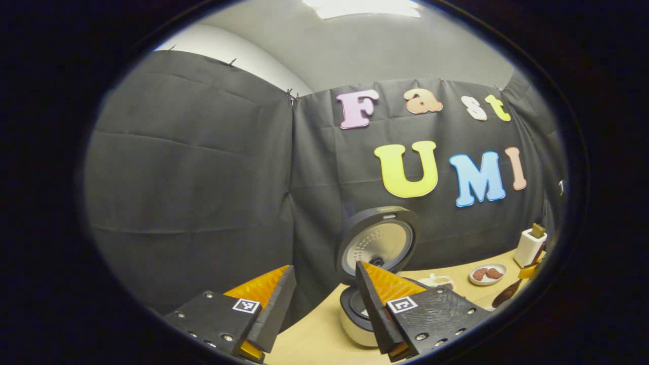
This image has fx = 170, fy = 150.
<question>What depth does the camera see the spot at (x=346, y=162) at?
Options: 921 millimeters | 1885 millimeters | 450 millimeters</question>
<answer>921 millimeters</answer>
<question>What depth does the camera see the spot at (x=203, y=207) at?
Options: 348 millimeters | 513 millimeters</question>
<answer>513 millimeters</answer>
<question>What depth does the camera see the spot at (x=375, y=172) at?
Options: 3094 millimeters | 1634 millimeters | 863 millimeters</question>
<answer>863 millimeters</answer>
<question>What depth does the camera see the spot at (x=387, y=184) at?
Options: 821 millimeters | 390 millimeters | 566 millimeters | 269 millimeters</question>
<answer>821 millimeters</answer>
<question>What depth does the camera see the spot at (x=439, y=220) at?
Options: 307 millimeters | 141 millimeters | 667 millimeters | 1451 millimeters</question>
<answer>667 millimeters</answer>
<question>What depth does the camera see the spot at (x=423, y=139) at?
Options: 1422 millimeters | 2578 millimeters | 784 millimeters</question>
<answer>784 millimeters</answer>
